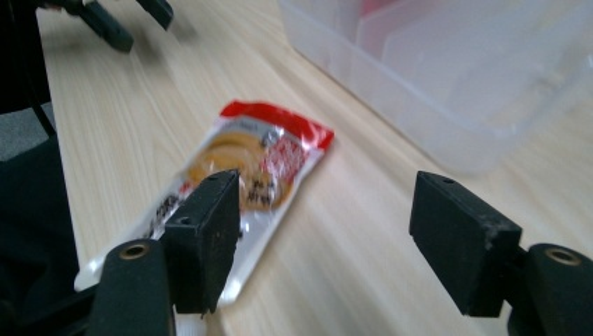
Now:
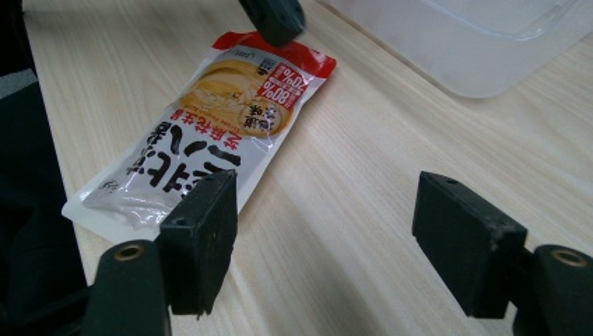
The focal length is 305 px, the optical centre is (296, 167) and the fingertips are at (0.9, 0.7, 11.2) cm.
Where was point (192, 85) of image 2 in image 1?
[199, 156]
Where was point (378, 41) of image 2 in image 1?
[374, 110]
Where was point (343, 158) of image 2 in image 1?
[339, 230]
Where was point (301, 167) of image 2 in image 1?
[300, 240]
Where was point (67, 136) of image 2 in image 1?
[82, 201]
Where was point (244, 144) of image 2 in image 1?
[246, 218]
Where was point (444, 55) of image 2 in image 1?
[433, 134]
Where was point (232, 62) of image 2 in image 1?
[237, 134]
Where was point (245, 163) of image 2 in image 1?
[247, 236]
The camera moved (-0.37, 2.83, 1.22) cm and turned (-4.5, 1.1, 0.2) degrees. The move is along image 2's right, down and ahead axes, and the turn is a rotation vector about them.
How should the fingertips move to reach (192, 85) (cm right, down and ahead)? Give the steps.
Same point in image 1: (199, 156)
Lens distortion: small
Without the rotation = (199, 156) rotated by (4.5, -1.1, -0.2) degrees = (192, 132)
Disparity in y = 132 - 85 = 47 px
Pixels from centre = 132 - 167 = -35 px
Depth = (focal length * move down - pixels from centre * move ahead) / disparity = (305 * 2.83 - (-35) * 1.22) / 47 = (863.15 - (-42.7)) / 47 = 905.85 / 47 = 19.3 cm
Right of the camera = (x - centre x) * depth / focal length = (192 - 296) * 19.3 / 305 = -6.6 cm
Down from the camera = (y - centre y) * depth / focal length = (85 - 167) * 19.3 / 305 = -5.2 cm
Offset = (right, down, depth) - fingertips = (-6.6, -5.2, 19.3) - (0.9, 0.7, 11.2) = (-7.5, -5.9, 8.1) cm
Would the fingertips close on that exact spot? no
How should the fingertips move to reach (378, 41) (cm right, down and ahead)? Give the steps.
Same point in image 1: (374, 110)
Lens distortion: small
Without the rotation = (374, 110) rotated by (4.5, -1.1, -0.2) degrees = (369, 85)
Disparity in y = 85 - 41 = 44 px
Pixels from centre = 85 - 167 = -82 px
Depth = (focal length * move down - pixels from centre * move ahead) / disparity = (305 * 2.83 - (-82) * 1.22) / 44 = (863.15 - (-100.04)) / 44 = 963.19 / 44 = 21.9 cm
Right of the camera = (x - centre x) * depth / focal length = (378 - 296) * 21.9 / 305 = 5.9 cm
Down from the camera = (y - centre y) * depth / focal length = (41 - 167) * 21.9 / 305 = -9.0 cm
Offset = (right, down, depth) - fingertips = (5.9, -9.0, 21.9) - (0.9, 0.7, 11.2) = (5.0, -9.7, 10.7) cm
Would the fingertips close on that exact spot? no
